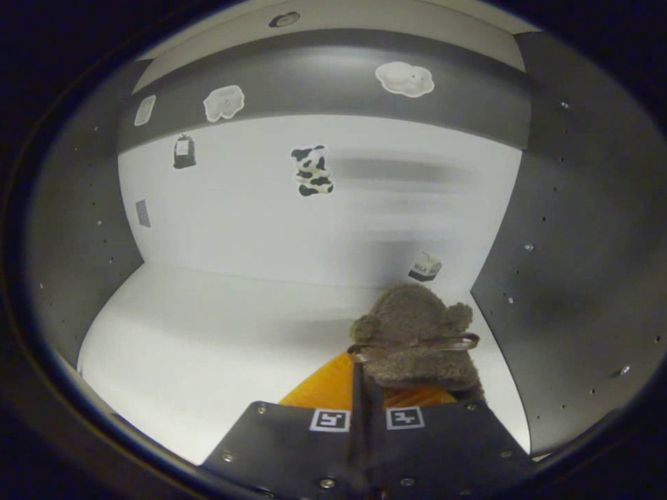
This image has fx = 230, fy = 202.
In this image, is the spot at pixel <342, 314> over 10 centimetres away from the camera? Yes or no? yes
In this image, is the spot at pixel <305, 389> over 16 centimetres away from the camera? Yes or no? no
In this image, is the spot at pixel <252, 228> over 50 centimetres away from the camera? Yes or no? no
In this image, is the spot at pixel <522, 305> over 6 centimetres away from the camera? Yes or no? yes
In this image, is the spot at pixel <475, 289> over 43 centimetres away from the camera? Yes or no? no
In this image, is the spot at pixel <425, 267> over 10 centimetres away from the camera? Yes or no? yes
